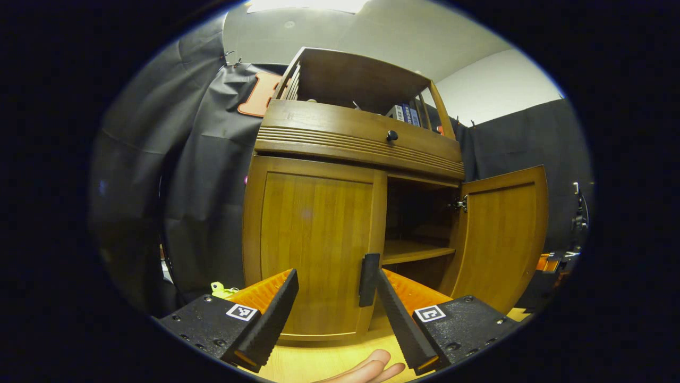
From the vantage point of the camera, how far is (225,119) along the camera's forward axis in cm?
52.4

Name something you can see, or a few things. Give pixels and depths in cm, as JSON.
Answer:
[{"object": "shelf", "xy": [417, 250], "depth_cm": 39.0}, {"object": "wooden shoe cabinet", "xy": [356, 138], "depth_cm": 32.3}, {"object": "black handle", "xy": [369, 279], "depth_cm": 26.7}]

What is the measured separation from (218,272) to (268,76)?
1049mm

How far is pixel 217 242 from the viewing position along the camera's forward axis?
49.3 centimetres

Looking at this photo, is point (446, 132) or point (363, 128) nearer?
point (363, 128)

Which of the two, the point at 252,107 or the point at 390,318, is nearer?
the point at 390,318

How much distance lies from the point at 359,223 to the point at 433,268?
0.363m

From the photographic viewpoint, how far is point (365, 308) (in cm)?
28.4

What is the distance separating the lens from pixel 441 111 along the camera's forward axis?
1.607 ft

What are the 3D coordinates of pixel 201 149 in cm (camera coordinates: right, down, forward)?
(-49.4, -18.0, 44.5)

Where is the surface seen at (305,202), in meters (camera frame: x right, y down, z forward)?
(-0.057, 0.018, 0.289)

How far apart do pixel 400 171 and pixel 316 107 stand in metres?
0.241

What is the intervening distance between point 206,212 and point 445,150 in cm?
78.8

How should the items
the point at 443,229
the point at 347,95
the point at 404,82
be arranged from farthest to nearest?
1. the point at 347,95
2. the point at 404,82
3. the point at 443,229

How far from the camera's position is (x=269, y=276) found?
0.825ft

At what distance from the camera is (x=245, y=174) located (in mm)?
584

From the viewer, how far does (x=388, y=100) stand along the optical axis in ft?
2.356

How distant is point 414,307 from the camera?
0.076 m
